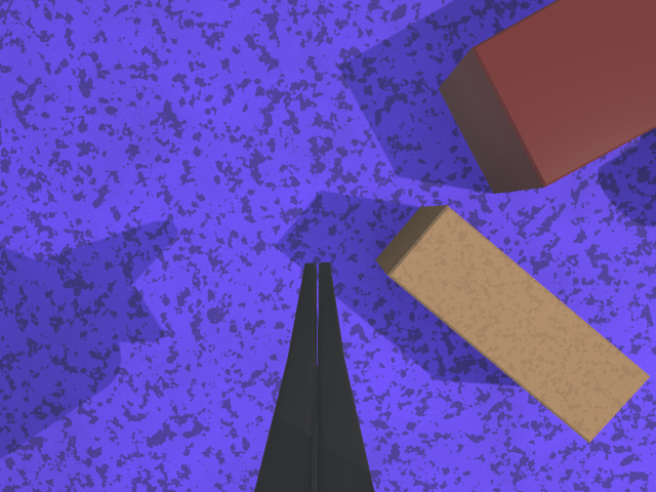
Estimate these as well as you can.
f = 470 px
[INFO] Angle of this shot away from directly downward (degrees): 4
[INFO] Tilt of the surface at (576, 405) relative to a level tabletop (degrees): 0
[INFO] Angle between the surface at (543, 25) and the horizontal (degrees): 0
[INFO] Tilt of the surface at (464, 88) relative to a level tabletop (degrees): 90
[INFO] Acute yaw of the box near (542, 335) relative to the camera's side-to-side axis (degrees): 40
